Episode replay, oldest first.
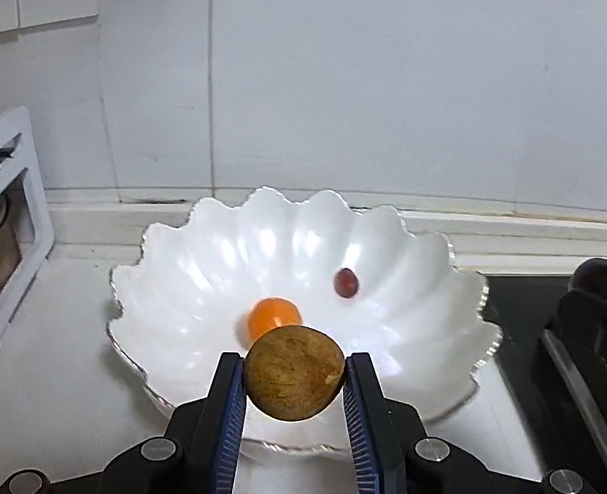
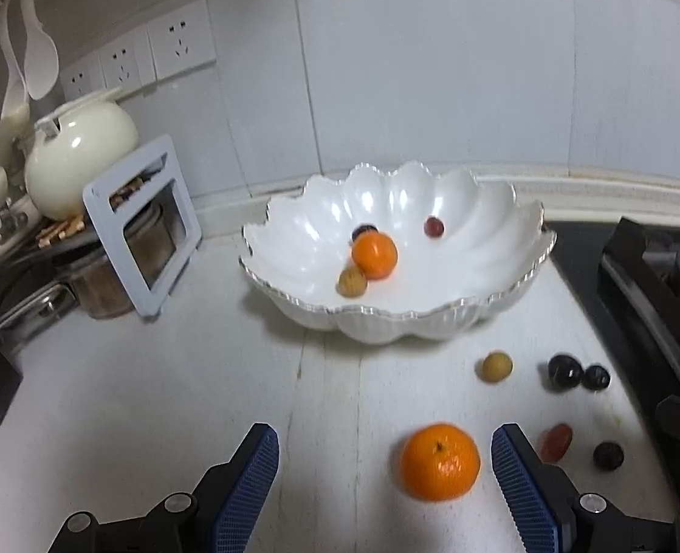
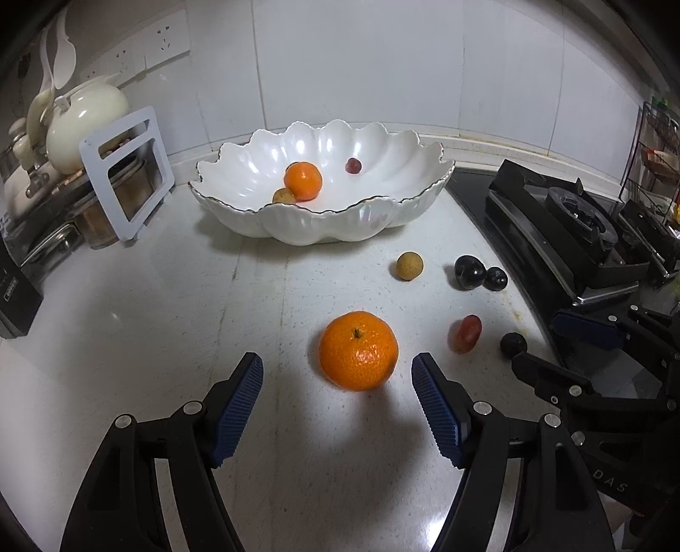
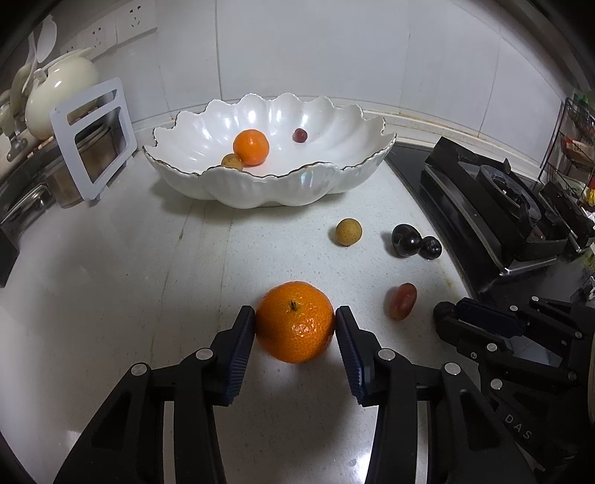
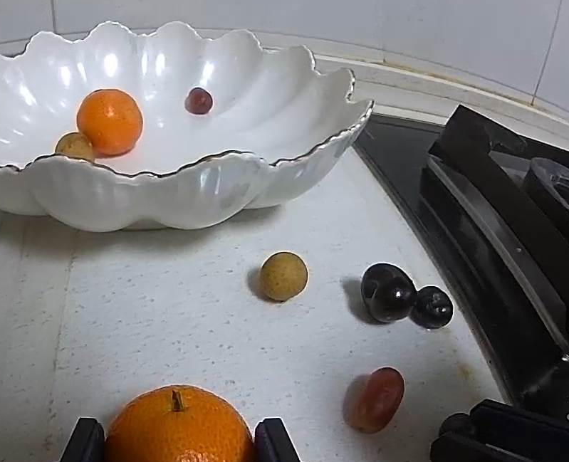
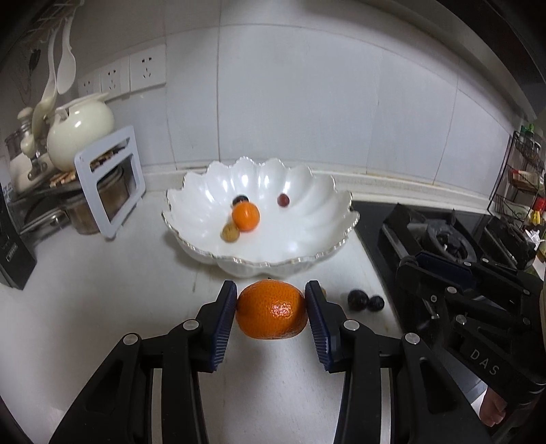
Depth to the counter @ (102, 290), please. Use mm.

222

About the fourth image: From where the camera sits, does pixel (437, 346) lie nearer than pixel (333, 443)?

No.

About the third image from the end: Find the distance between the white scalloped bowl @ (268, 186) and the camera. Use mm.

155

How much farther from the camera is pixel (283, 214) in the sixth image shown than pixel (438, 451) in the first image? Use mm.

299

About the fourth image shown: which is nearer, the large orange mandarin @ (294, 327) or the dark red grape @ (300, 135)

large orange mandarin

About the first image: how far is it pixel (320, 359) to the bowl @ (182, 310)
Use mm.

263

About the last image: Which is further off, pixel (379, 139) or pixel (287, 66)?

pixel (379, 139)

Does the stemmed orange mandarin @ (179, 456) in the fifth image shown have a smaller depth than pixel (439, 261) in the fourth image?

Yes.

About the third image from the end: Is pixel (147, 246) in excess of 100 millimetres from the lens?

Yes.

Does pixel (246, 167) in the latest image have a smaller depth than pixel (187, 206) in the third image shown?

No.

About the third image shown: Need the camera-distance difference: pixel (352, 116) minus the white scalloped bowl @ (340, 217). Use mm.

188

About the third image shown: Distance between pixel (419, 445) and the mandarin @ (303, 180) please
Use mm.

261

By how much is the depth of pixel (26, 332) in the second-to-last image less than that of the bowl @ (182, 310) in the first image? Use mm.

189

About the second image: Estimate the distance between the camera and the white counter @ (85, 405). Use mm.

295

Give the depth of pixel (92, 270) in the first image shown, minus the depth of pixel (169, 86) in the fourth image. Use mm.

143

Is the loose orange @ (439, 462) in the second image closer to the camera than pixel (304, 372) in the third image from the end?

No.

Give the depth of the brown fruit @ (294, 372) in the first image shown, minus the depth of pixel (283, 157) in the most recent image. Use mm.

-323

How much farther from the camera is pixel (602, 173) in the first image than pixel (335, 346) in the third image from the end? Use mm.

326

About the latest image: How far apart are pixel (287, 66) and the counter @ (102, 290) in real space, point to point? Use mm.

492

